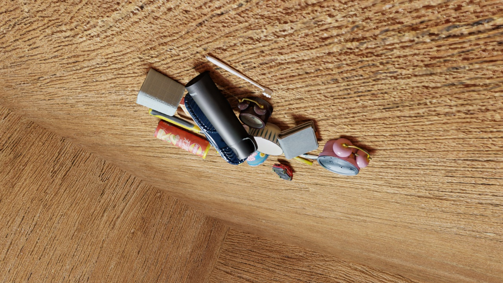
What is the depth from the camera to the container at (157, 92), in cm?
103.1
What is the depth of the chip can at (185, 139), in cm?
138.6
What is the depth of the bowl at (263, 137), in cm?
104.9
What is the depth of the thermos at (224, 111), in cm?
92.8
